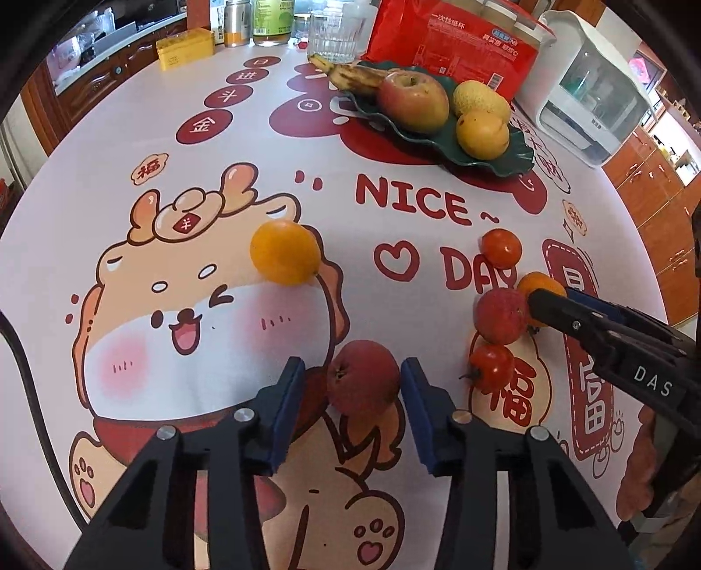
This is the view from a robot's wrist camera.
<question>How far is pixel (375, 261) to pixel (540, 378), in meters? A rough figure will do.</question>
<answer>about 0.14 m</answer>
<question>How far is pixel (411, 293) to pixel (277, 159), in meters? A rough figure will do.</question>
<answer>about 0.14 m</answer>
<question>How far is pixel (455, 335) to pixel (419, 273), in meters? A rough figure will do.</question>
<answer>about 0.04 m</answer>
